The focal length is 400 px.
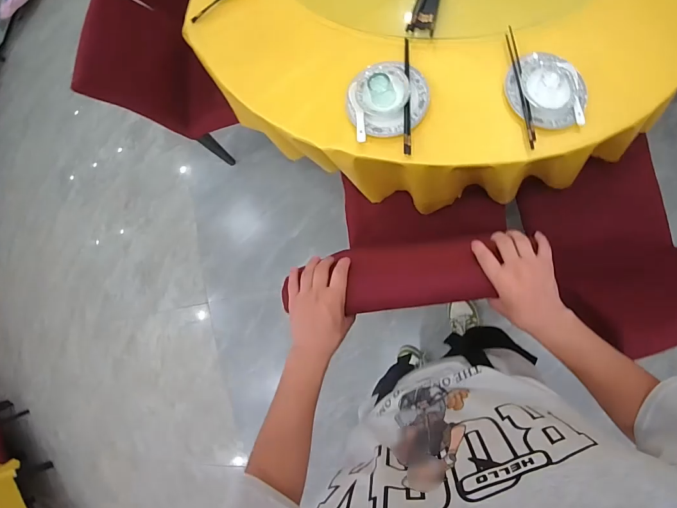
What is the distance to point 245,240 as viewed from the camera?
1.759 m

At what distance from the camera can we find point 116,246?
2034mm

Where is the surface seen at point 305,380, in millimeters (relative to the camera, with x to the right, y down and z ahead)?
(-45, 161, 490)

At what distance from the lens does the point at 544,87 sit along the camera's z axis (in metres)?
0.649

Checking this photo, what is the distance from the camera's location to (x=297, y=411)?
18.22 inches

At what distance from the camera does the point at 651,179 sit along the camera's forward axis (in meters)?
0.828

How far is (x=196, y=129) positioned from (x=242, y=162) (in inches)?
14.97

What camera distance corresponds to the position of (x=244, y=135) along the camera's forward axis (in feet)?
5.762

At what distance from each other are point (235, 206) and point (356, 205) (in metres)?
0.876

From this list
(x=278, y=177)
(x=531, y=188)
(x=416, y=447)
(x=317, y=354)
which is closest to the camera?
(x=416, y=447)

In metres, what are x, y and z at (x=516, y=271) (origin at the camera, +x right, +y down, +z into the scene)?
(0.229, 0.025, 0.476)

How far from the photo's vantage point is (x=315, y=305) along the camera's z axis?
0.554 meters

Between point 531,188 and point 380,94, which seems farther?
point 531,188

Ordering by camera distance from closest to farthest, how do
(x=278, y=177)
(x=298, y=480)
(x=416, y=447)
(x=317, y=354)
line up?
(x=416, y=447) < (x=298, y=480) < (x=317, y=354) < (x=278, y=177)

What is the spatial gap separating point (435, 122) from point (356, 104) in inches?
6.46

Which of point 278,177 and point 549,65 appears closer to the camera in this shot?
point 549,65

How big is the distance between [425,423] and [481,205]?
2.451 ft

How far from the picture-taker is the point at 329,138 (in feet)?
2.655

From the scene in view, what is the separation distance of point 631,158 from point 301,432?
41.26 inches

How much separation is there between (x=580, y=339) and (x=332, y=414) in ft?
3.809

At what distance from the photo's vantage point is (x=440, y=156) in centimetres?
73.3

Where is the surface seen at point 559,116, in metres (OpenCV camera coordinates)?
(0.425, -0.266, 0.649)

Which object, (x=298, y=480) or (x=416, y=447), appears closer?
(x=416, y=447)
